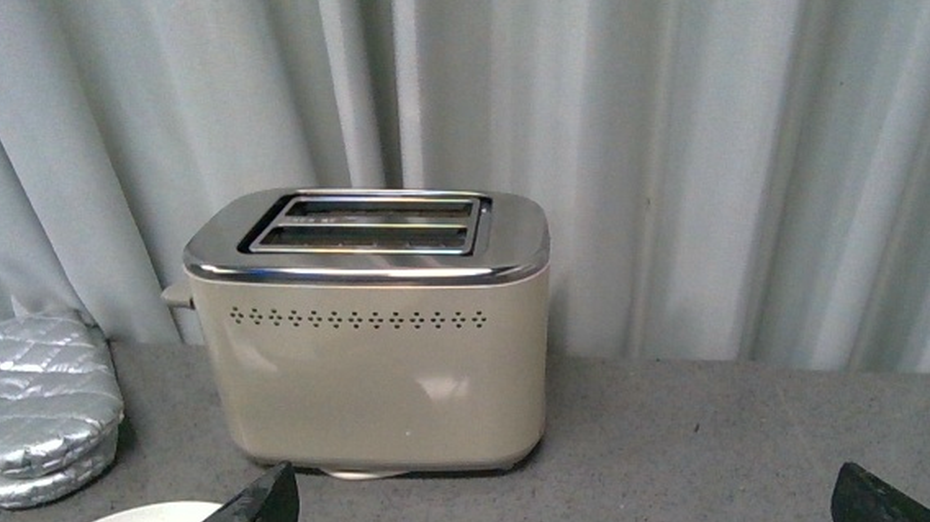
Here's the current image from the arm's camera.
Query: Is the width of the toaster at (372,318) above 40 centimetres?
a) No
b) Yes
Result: a) No
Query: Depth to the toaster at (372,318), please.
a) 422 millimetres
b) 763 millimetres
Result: a) 422 millimetres
